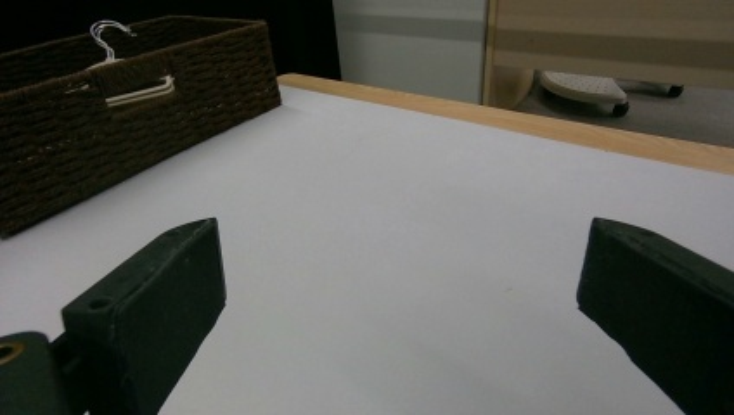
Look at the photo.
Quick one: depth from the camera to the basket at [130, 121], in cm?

42cm.

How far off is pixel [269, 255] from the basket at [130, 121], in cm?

26cm.

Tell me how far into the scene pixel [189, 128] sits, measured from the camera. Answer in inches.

19in.

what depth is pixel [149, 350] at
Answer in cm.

6cm.

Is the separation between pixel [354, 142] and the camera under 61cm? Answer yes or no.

Yes.

